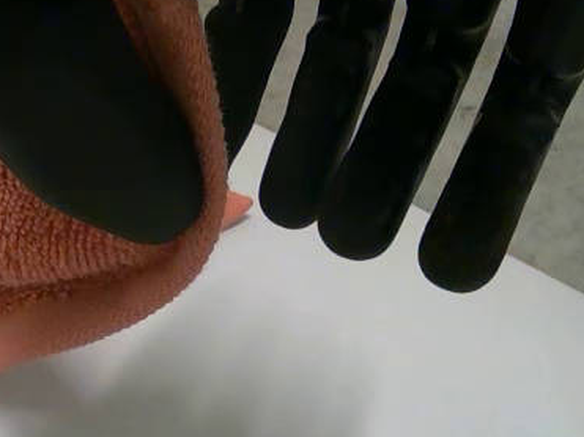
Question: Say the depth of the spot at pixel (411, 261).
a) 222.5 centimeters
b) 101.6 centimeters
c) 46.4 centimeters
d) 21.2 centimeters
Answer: c) 46.4 centimeters

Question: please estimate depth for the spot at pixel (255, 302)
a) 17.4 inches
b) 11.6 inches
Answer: b) 11.6 inches

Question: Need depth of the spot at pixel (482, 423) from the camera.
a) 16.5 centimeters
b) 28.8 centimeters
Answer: b) 28.8 centimeters

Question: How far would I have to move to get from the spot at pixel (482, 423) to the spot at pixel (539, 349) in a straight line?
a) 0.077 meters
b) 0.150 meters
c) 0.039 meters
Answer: b) 0.150 meters

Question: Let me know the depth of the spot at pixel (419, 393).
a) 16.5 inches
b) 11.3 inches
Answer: b) 11.3 inches

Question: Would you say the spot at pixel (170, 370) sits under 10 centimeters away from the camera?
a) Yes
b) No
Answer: b) No

